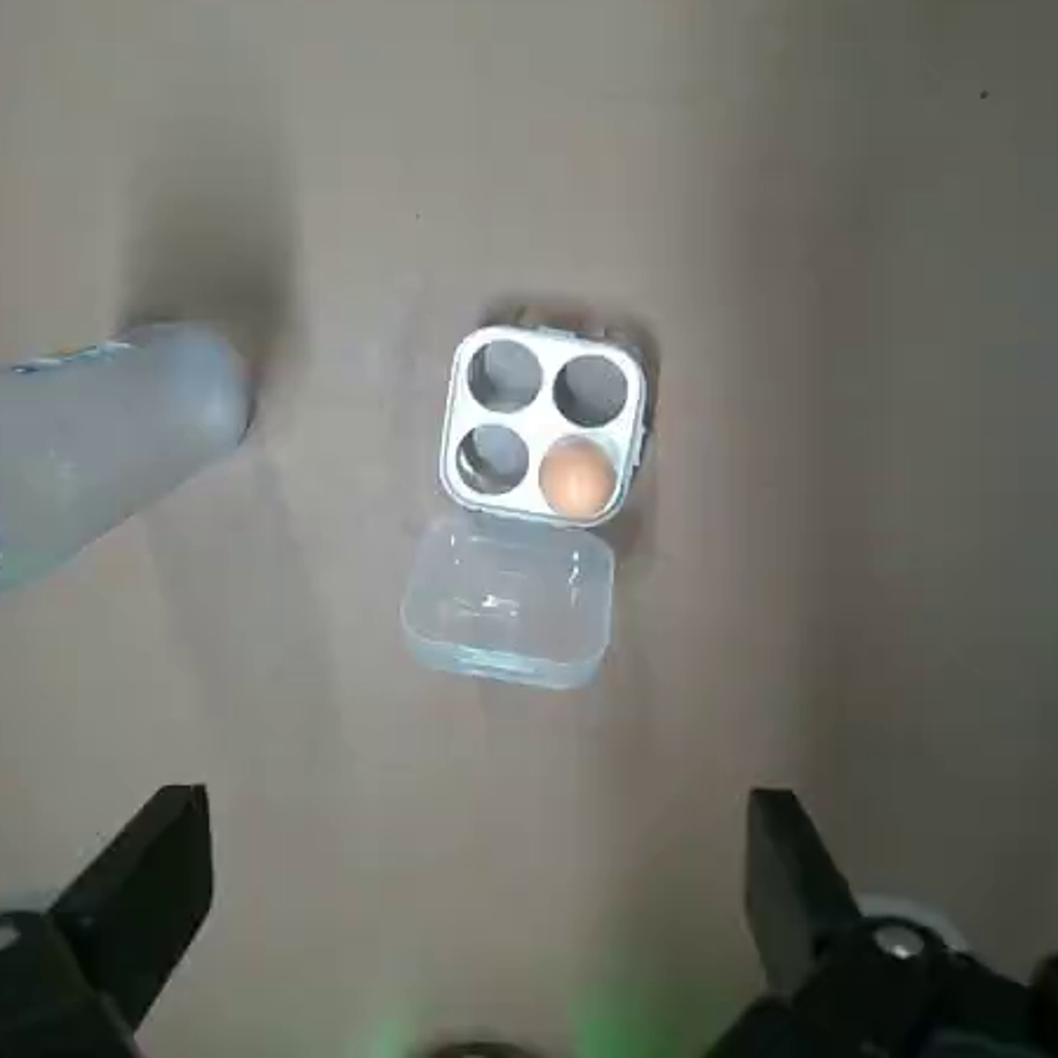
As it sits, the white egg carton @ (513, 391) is 3 centimetres tall.
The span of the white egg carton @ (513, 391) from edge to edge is 11 centimetres.
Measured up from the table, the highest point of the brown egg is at 6 centimetres.
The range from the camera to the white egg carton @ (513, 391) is 51 centimetres.
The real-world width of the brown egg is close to 4 centimetres.
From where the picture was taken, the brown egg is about 48 centimetres away.
